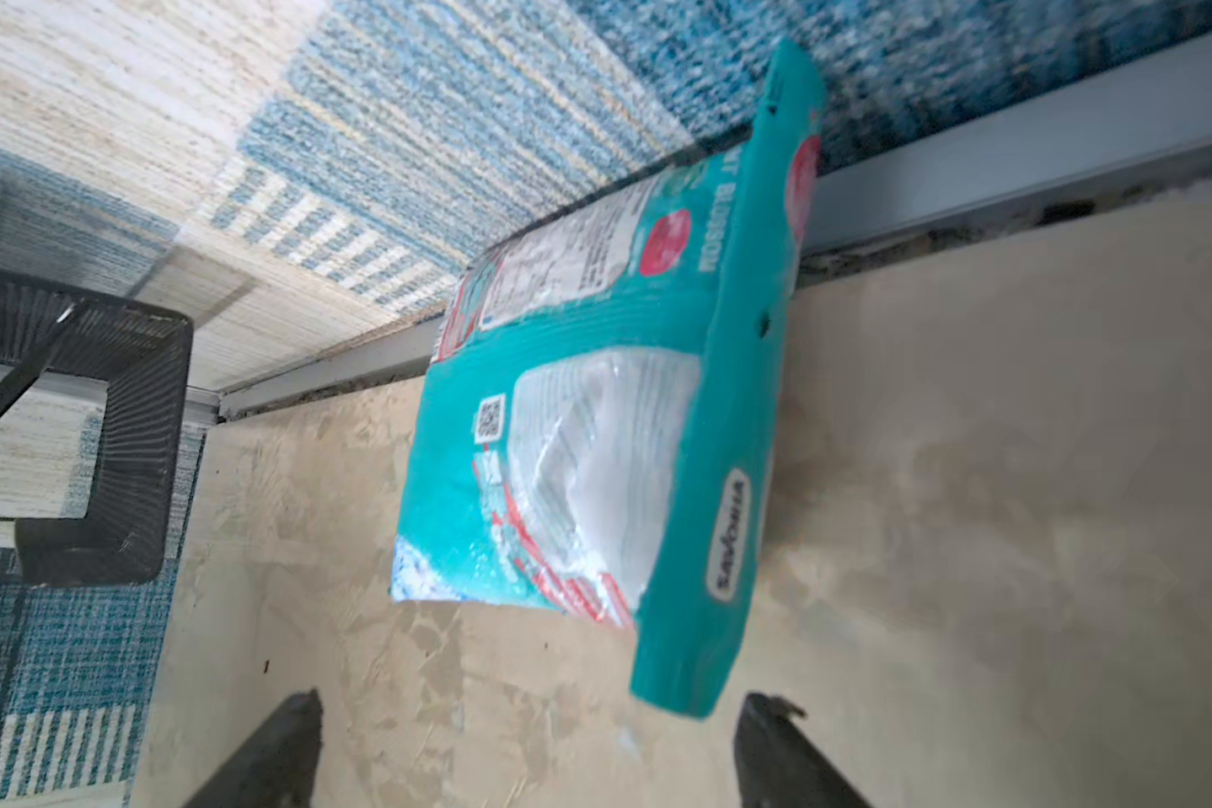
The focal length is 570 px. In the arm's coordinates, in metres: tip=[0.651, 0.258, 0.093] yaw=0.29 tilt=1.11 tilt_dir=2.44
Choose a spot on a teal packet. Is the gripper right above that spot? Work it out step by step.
Teal packet: pixel (588, 477)
Spot straight below the gripper: (726, 710)
Offset right in the image ≈ -0.005 m
Offset up in the image ≈ 0.046 m
Image right, in the arm's axes = (cos(yaw), sin(yaw)) = (cos(0.29), sin(0.29)) = (0.958, 0.286)
Image up, in the arm's axes = (-sin(yaw), cos(yaw)) = (-0.286, 0.958)
Move = offset right × image right + offset up × image up = -0.005 × (0.958, 0.286) + 0.046 × (-0.286, 0.958) = (-0.018, 0.043) m
Goal = tip + move = (0.651, 0.258) + (-0.018, 0.043) = (0.633, 0.301) m
Length of the move = √((-0.018)² + 0.043²) = 0.047 m
Lined up (within 0.02 m)? 0.047 ≥ 0.02, so no
